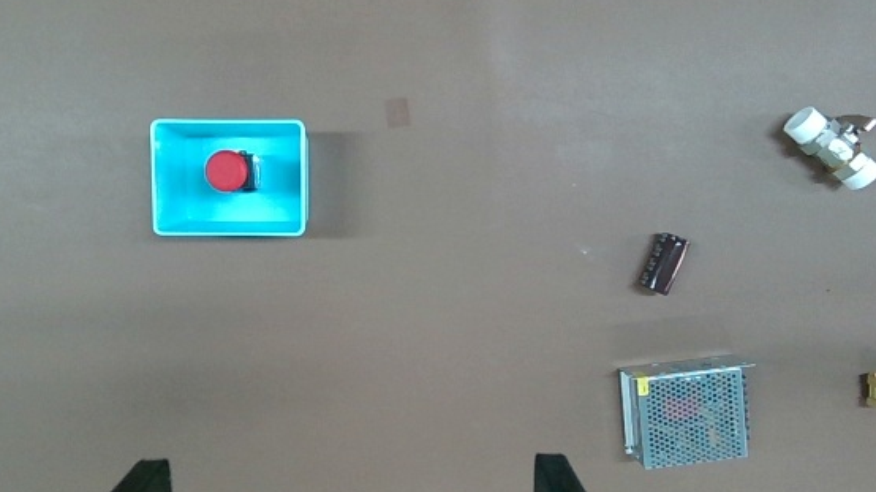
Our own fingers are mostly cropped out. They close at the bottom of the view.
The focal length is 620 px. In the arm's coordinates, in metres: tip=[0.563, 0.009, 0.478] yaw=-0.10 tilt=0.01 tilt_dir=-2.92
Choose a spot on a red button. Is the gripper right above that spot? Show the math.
Red button: pixel (226, 170)
Where the gripper would land: (391, 255)
Offset right in the picture ≈ -0.149 m
Offset up in the picture ≈ 0.092 m
Picture right, in the arm's axes = (cos(yaw), sin(yaw)) = (cos(-0.10), sin(-0.10)) = (0.995, -0.100)
Picture up, in the arm's axes = (-sin(yaw), cos(yaw)) = (0.100, 0.995)
Move = offset right × picture right + offset up × picture up = -0.149 × (0.995, -0.100) + 0.092 × (0.100, 0.995) = (-0.139, 0.106) m
Goal = tip + move = (0.563, 0.009) + (-0.139, 0.106) = (0.424, 0.115) m
Distance to move = √((-0.139)² + 0.106²) = 0.175 m
Lined up (within 0.02 m)? 0.175 ≥ 0.02, so no
